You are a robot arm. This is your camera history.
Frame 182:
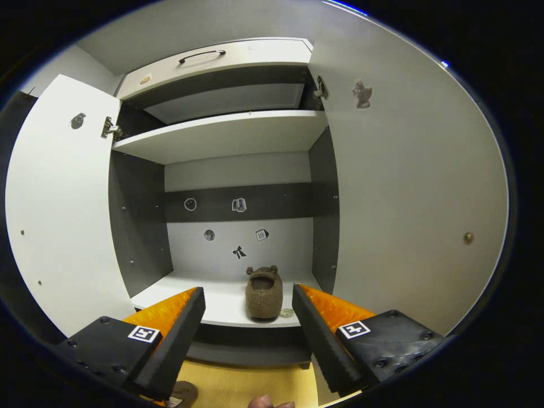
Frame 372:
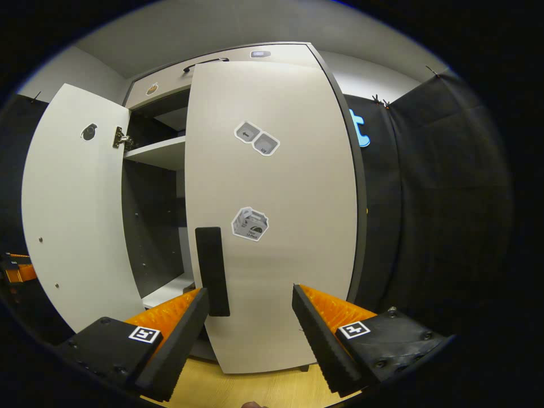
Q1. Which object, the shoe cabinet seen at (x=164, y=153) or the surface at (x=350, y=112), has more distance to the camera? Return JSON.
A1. {"value": "shoe cabinet seen at (x=164, y=153)"}

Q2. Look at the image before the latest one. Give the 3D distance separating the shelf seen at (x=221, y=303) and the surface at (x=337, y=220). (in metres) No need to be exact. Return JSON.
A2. {"value_m": 0.34}

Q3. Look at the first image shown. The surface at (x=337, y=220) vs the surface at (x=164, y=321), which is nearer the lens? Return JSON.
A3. {"value": "surface at (x=164, y=321)"}

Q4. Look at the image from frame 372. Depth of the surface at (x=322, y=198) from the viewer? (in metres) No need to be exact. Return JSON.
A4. {"value_m": 0.26}

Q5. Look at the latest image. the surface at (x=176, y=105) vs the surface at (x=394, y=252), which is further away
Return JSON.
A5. {"value": "surface at (x=394, y=252)"}

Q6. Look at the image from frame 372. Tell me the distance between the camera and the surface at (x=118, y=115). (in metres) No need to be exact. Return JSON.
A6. {"value_m": 0.27}

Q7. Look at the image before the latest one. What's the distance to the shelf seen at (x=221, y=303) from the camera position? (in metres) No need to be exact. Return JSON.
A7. {"value_m": 0.37}

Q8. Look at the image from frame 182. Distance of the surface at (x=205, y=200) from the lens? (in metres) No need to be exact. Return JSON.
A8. {"value_m": 0.57}

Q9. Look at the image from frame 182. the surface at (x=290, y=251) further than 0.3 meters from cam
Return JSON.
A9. {"value": true}

